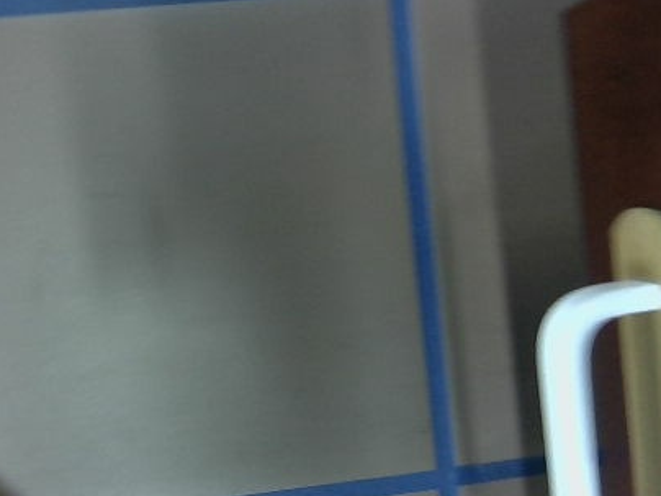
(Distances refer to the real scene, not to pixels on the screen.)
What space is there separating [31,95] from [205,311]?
0.12m

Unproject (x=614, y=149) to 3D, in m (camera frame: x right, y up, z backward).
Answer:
(0.100, 0.034, -0.281)

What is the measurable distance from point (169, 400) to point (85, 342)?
0.156ft

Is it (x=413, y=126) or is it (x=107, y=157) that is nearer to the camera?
(x=107, y=157)

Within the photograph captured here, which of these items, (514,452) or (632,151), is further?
(514,452)

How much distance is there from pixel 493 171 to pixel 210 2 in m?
0.16

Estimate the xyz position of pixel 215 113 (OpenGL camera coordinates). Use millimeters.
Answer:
(-53, 62, -349)

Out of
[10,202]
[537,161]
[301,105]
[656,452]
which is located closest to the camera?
[656,452]

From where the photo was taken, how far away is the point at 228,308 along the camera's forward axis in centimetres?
35.5

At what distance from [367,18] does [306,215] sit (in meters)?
0.10

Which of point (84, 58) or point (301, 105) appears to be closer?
point (84, 58)

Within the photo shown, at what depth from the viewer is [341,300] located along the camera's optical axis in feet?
1.20

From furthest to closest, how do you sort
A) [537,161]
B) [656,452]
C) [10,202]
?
1. [537,161]
2. [10,202]
3. [656,452]

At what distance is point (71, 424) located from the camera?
0.34m

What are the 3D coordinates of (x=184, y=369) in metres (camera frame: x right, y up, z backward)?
(-0.069, -0.057, -0.351)

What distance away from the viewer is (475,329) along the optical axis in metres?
0.38

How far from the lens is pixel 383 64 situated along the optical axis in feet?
1.20

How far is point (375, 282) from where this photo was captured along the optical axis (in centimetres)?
36.9

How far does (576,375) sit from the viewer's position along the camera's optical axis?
0.23m

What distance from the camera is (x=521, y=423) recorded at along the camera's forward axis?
38.8 cm

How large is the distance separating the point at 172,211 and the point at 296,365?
9.4cm

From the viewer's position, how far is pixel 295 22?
1.166 feet

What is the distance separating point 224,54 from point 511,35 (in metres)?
0.14
